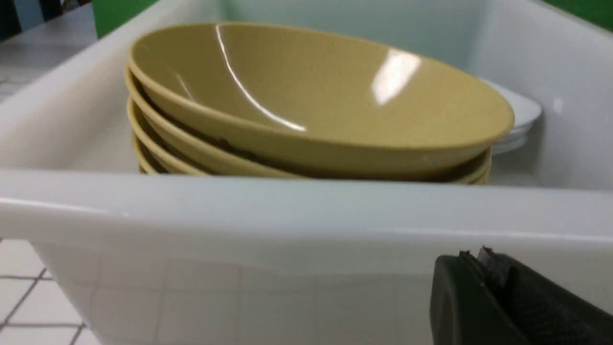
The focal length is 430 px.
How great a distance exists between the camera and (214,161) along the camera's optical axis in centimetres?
18.6

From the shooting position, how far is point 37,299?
0.940 feet

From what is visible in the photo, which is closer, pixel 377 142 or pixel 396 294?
pixel 396 294

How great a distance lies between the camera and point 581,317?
8.7 cm

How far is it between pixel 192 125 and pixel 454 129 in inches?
6.85

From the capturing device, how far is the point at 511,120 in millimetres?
237

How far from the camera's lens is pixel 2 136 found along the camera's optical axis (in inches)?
6.98

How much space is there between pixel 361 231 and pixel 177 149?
0.351ft

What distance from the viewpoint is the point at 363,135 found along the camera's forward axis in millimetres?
340

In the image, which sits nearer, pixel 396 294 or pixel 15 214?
pixel 15 214

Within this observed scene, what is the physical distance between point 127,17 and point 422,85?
1.587ft

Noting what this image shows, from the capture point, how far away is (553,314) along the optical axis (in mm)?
89

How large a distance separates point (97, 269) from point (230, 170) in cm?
6.8

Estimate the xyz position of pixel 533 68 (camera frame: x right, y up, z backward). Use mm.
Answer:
(234, 113, -452)

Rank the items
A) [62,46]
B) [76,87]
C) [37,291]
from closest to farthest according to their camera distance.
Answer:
1. [76,87]
2. [37,291]
3. [62,46]

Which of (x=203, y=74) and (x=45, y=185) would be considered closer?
(x=45, y=185)

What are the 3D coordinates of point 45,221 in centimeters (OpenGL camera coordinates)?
(-8.3, -1.4, -13.7)

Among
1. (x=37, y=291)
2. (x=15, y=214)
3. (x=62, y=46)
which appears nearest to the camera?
(x=15, y=214)

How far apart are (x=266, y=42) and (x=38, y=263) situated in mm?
237

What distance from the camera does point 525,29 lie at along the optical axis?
47.9 centimetres

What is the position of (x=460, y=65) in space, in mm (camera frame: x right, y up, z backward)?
(213, 157, -608)

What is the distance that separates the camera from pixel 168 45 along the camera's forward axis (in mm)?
282

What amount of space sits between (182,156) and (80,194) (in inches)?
2.58
